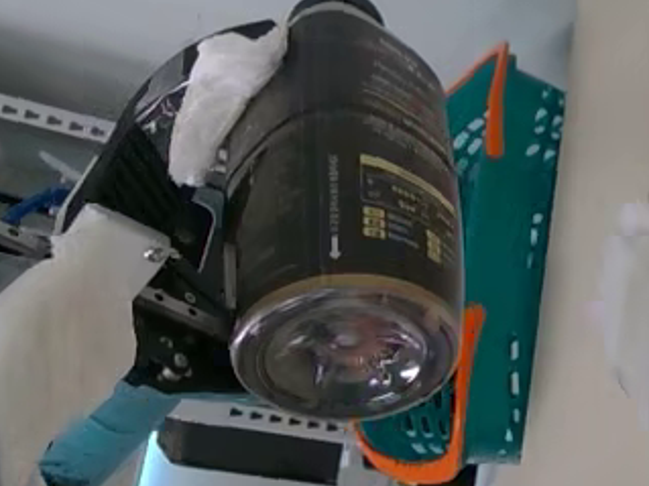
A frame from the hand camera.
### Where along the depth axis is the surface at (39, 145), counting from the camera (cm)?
128.6 cm

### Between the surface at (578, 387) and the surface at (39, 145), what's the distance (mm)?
989 mm

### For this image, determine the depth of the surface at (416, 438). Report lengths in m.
0.696 m

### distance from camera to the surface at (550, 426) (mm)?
579 mm

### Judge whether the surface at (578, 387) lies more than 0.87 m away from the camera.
no

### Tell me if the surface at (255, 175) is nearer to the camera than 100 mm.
no

